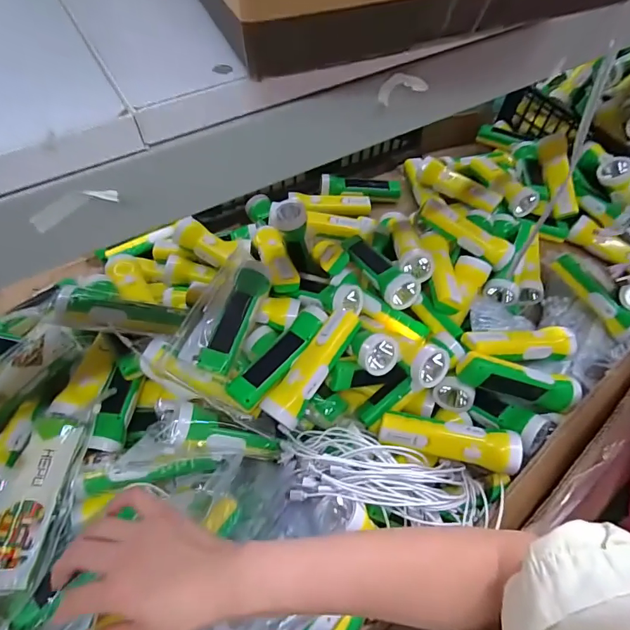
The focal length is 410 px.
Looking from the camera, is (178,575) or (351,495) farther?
(351,495)

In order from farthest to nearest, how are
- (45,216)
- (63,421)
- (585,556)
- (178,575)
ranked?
(63,421) > (178,575) > (585,556) > (45,216)

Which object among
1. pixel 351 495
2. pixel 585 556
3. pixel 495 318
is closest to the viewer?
pixel 585 556

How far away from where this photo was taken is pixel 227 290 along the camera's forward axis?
0.574m

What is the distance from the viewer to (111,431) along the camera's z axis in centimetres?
55.0

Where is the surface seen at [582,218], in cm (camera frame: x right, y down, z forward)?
(50.4, -18.2, 76.5)

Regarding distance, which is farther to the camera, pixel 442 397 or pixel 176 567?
pixel 442 397

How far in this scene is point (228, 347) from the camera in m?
0.512

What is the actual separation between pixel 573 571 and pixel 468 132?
0.934 m

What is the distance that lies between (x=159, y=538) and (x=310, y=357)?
27.1 cm

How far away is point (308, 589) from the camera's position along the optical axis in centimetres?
29.9

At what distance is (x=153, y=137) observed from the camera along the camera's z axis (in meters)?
0.163

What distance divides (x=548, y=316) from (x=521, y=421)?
219 millimetres

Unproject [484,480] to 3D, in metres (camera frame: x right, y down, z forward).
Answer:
(0.222, 0.217, 0.533)

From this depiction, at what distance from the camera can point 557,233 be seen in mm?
785

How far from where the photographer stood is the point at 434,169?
78.5cm

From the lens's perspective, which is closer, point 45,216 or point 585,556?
point 45,216

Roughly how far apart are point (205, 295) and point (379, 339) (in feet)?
0.804

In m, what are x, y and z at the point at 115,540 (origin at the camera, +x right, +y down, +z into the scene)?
(-0.149, 0.168, 0.303)

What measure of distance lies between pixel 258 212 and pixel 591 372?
61.5cm

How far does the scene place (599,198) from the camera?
77.0 cm

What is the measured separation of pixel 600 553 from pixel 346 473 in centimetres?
25.7

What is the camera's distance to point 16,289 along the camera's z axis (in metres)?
0.702
